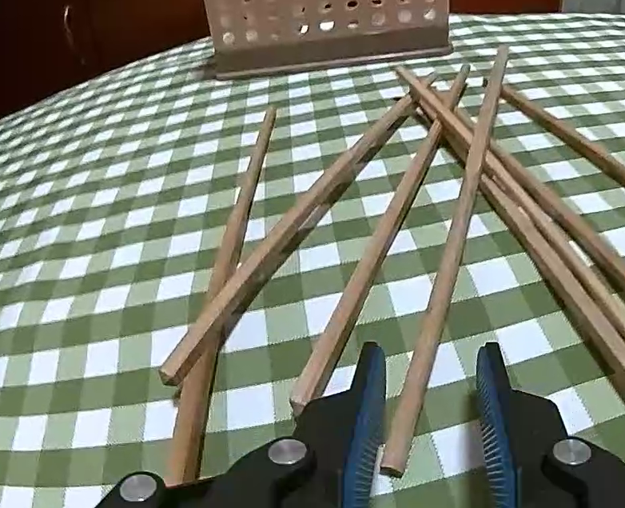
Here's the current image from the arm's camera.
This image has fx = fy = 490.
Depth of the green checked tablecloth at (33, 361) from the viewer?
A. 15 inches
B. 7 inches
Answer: B. 7 inches
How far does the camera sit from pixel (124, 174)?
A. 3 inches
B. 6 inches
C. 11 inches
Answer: C. 11 inches
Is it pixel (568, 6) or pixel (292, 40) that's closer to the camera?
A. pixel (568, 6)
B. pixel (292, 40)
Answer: B. pixel (292, 40)
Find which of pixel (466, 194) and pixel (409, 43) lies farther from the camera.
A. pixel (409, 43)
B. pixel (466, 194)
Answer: A. pixel (409, 43)
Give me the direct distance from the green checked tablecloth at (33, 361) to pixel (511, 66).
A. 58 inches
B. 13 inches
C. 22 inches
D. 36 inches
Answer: B. 13 inches
